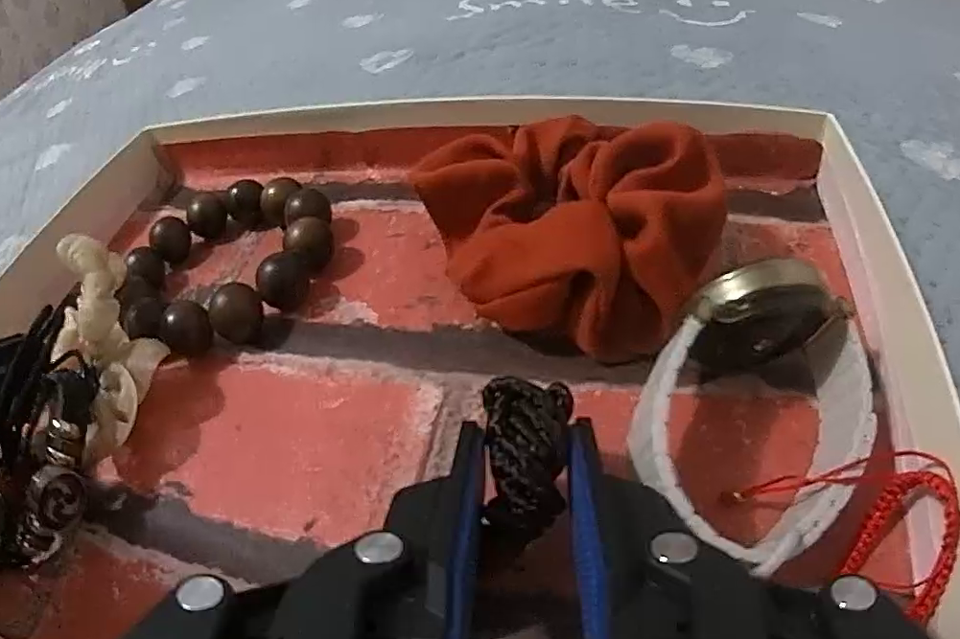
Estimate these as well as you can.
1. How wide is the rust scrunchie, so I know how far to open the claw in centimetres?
Roughly 9 cm.
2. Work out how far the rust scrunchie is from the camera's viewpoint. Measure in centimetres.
It's 16 cm away.
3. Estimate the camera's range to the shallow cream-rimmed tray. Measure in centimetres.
14 cm from the camera.
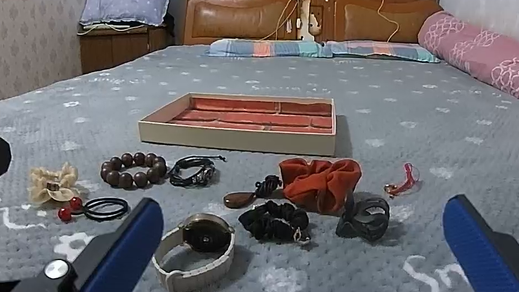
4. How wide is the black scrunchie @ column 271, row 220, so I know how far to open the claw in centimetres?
Roughly 7 cm.
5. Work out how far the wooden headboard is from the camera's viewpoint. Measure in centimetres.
It's 221 cm away.
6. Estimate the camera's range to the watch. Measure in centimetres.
27 cm from the camera.
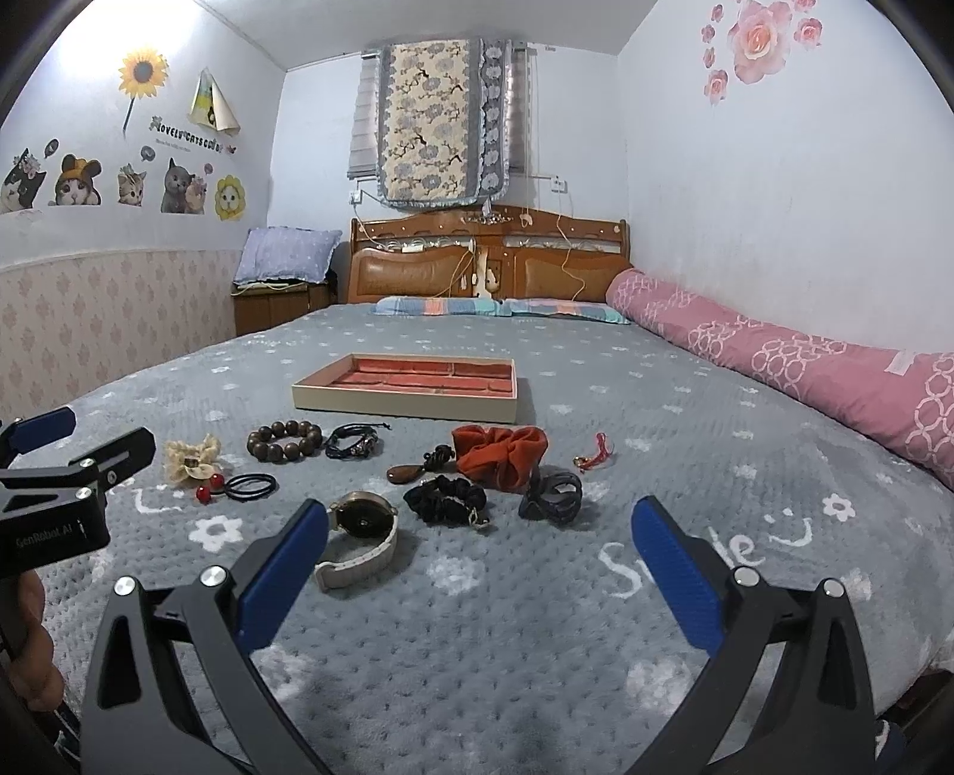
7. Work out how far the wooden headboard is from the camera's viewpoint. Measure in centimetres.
It's 212 cm away.
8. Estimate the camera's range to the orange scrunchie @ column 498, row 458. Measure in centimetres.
32 cm from the camera.
